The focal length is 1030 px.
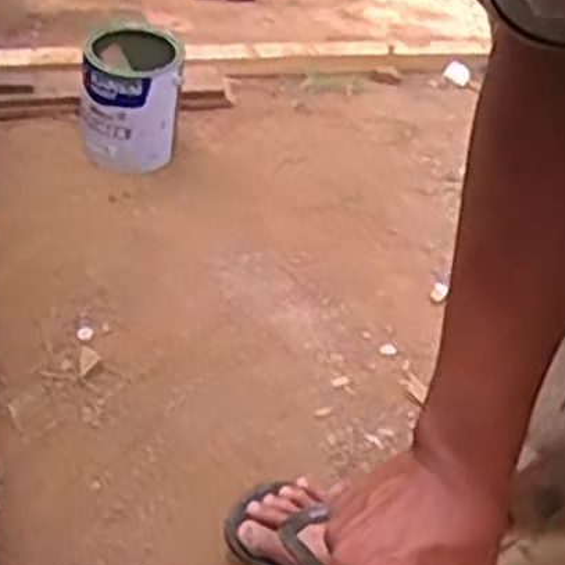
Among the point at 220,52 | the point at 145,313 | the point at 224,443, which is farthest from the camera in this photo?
the point at 220,52

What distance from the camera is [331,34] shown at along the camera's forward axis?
2.255 meters

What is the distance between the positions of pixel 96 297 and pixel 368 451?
44.5cm

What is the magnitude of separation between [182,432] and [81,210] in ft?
1.565

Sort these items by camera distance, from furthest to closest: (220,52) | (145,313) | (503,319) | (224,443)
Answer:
(220,52)
(145,313)
(224,443)
(503,319)

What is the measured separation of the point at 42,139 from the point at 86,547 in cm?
85.8

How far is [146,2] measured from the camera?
2.340 metres

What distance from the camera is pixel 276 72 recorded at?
81.52 inches

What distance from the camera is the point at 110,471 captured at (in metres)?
1.221

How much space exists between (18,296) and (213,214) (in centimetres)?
37.1

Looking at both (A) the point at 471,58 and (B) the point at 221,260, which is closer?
(B) the point at 221,260

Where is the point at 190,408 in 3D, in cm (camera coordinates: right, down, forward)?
(-11.7, 16.0, 131.9)

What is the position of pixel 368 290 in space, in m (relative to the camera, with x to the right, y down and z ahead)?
(0.126, 0.011, 1.547)

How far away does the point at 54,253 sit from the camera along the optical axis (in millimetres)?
1525

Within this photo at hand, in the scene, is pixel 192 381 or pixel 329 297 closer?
pixel 192 381

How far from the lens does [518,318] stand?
542mm

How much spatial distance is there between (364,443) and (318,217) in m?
0.498

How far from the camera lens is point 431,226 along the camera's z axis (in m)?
1.705

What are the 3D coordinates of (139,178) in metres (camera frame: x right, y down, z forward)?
(-0.238, -0.174, 1.696)

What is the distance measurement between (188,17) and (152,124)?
0.710m

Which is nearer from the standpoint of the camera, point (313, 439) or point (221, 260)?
point (313, 439)

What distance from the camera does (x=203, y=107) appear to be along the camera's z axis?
187.8 centimetres

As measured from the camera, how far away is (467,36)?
7.708 ft
